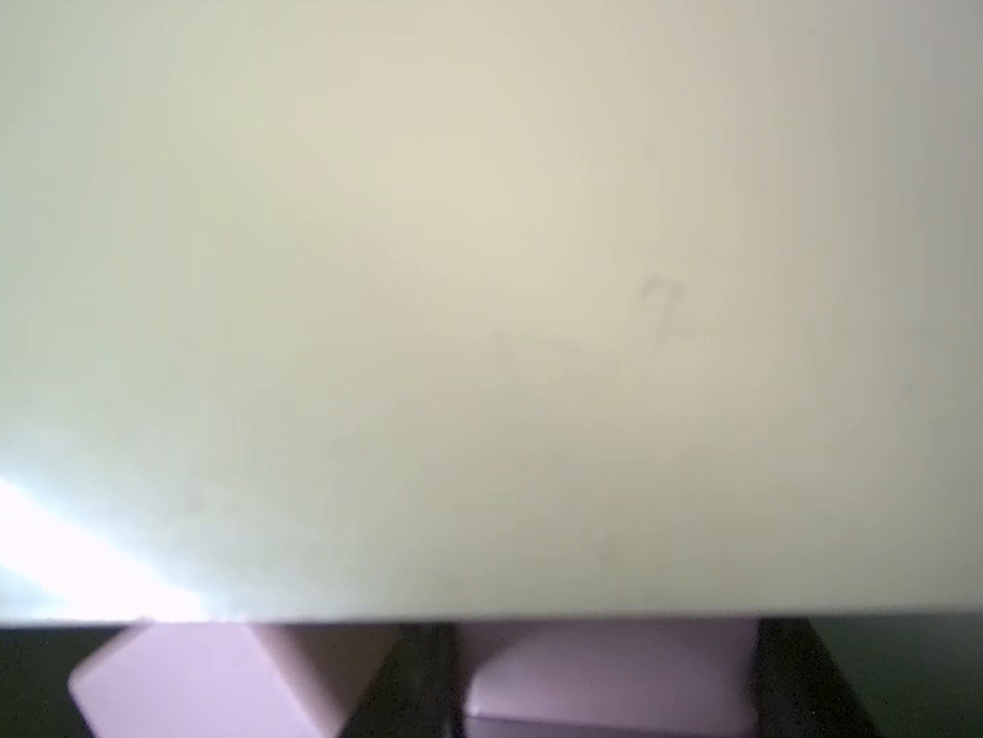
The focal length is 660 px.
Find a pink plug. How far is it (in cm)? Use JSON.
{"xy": [607, 735], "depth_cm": 8.6}
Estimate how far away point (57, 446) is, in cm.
6.1
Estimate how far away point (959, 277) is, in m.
0.057
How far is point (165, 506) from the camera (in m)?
0.060
